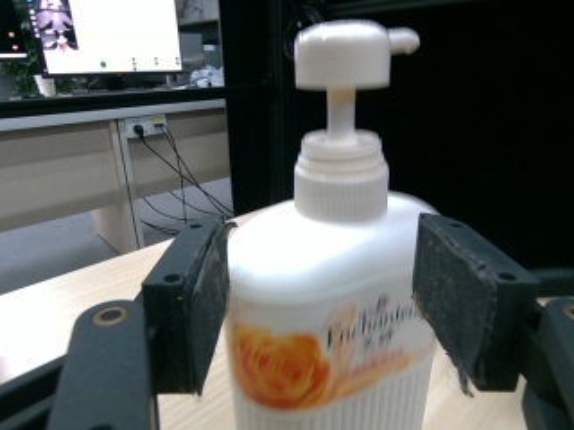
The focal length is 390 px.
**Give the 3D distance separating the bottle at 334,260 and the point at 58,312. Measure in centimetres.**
44.2 cm

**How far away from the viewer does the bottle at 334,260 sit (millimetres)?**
135 mm

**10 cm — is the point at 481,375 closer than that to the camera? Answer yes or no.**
Yes

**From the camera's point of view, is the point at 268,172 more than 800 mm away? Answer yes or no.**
Yes

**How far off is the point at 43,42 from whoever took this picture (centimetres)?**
156.0 cm

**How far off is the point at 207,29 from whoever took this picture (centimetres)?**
563.1 cm

